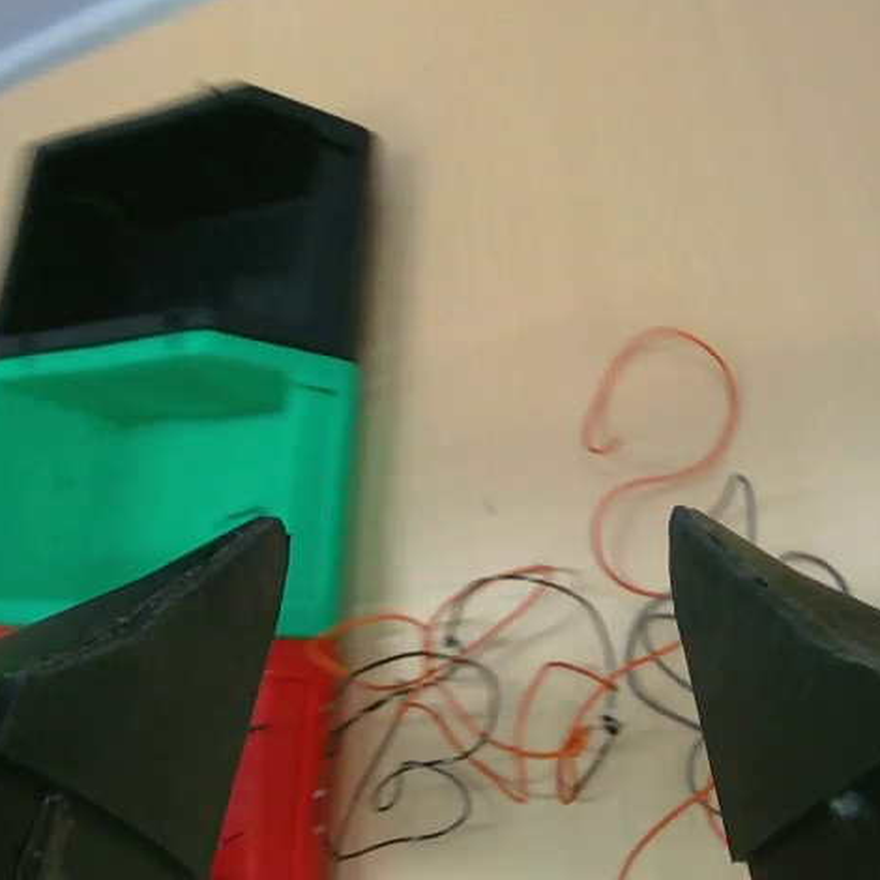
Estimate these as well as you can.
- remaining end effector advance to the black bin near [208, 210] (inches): 11
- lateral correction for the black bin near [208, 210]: left
